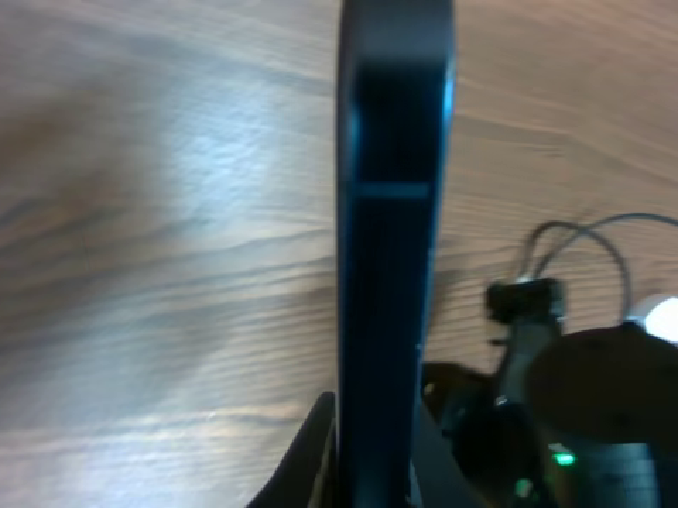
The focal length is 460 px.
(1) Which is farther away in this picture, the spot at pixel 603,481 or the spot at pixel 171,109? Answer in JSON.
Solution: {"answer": "spot at pixel 171,109"}
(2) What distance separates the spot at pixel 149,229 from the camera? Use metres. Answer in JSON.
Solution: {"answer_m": 0.255}
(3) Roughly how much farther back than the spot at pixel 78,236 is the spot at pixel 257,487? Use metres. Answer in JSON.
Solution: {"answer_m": 0.072}
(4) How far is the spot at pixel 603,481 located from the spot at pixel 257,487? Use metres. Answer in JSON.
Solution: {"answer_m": 0.236}
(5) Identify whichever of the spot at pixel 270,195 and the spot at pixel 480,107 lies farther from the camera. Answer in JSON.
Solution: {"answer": "spot at pixel 480,107"}
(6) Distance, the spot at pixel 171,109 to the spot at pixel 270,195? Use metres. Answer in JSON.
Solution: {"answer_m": 0.072}
